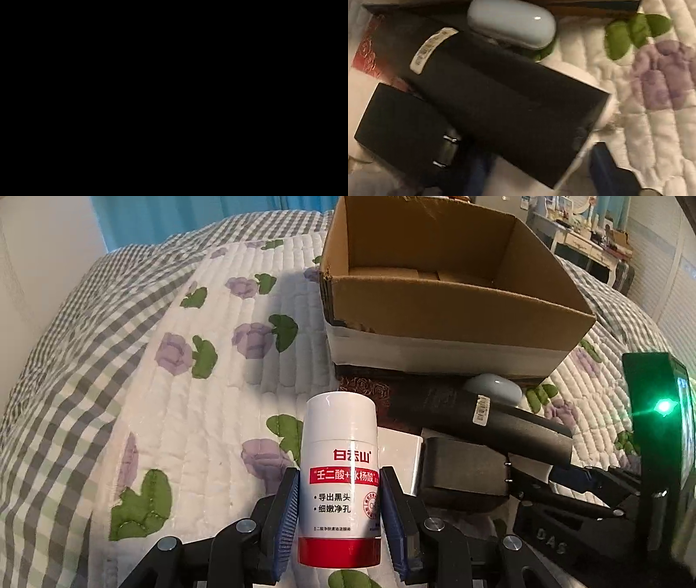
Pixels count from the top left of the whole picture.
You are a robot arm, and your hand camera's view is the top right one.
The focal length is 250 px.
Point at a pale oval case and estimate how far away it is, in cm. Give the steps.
Position in the image: (511, 22)
Opposite edges: (506, 42), (518, 0)
Size in the image = √((518 − 506)² + (42 − 0)²) = 44 px
Real size ≈ 2.2 cm
Depth = focal length × real size ÷ size in the image = 250 × 2.2 ÷ 44 = 12.5 cm
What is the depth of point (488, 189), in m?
0.092
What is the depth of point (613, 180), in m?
0.084
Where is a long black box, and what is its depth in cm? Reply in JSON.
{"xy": [501, 93], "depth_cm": 8.7}
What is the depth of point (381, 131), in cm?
10.2
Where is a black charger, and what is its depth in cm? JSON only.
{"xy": [404, 129], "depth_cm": 10.1}
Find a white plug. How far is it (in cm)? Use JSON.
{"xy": [348, 117], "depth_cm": 11.6}
